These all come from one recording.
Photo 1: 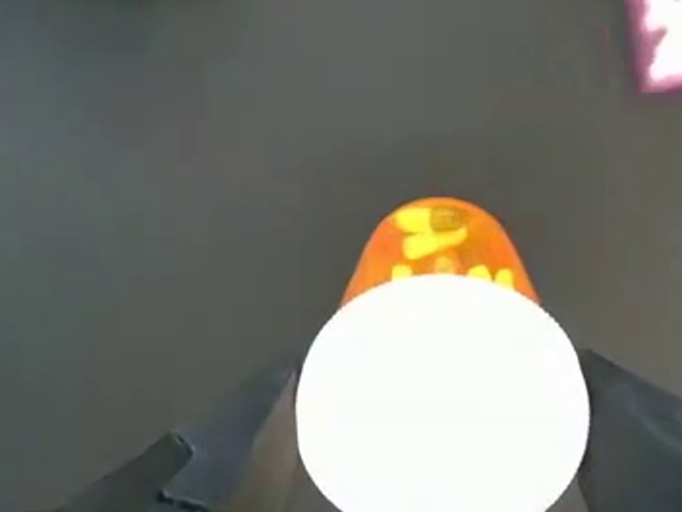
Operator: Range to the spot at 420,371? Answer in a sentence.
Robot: The spot at 420,371 is at a depth of 9.1 cm.
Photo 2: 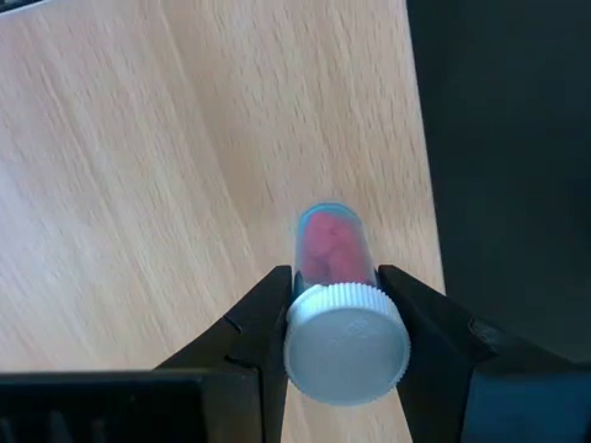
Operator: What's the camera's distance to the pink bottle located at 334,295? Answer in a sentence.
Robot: The range from the camera to the pink bottle located at 334,295 is 7.9 cm.
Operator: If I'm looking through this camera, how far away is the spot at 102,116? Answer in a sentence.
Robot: The estimated depth of the spot at 102,116 from the camera is 13.1 cm.
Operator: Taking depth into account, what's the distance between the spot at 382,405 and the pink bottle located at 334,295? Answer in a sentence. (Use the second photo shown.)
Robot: Measured point to point, the spot at 382,405 and the pink bottle located at 334,295 are 10.9 cm apart.
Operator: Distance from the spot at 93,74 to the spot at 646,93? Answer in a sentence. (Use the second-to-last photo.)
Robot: In the real scene, the spot at 646,93 and the spot at 93,74 are separated by 20.1 cm, point to point.
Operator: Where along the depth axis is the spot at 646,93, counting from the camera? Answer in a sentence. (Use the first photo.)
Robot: Along the camera's viewing axis, the spot at 646,93 is 21.2 cm out.
